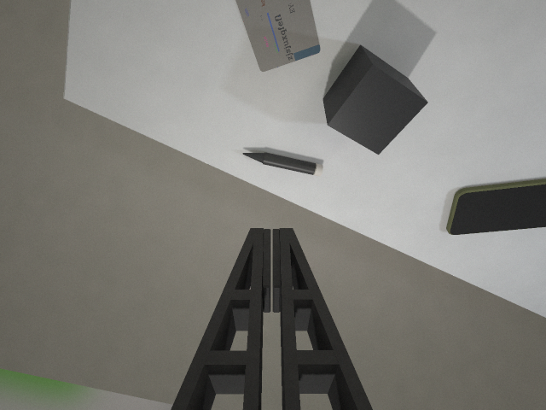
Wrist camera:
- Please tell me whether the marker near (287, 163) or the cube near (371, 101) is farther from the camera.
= marker
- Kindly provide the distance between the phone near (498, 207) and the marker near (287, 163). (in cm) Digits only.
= 24.8
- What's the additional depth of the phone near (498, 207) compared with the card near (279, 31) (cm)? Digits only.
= 9.9
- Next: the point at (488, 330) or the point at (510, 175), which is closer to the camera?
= point at (510, 175)
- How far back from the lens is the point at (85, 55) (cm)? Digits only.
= 26.5
